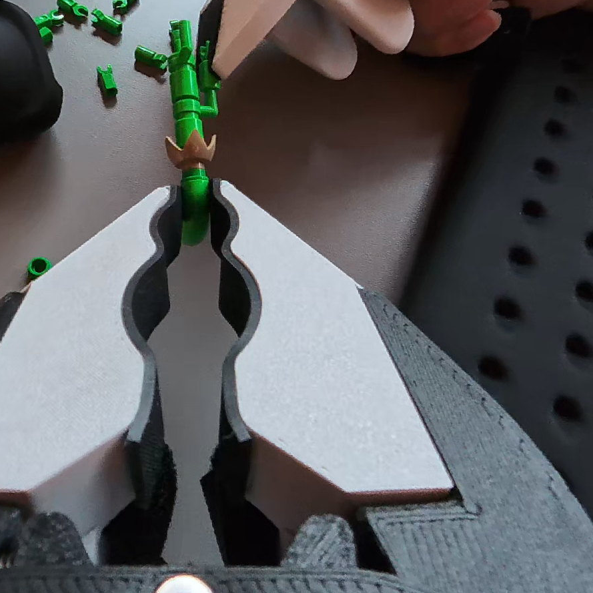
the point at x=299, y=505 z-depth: 2.8 inches
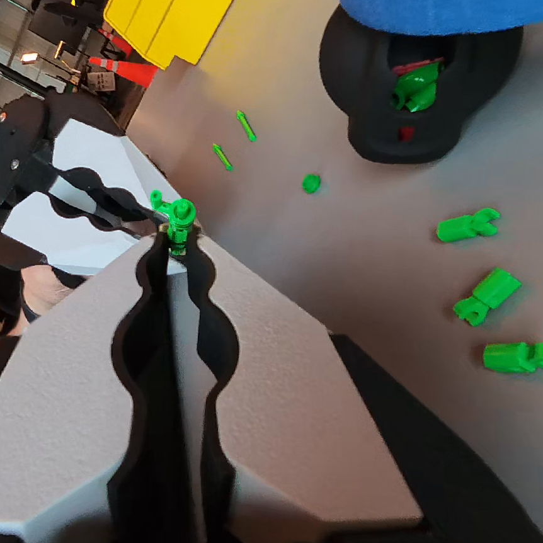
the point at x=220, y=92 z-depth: 15.7 inches
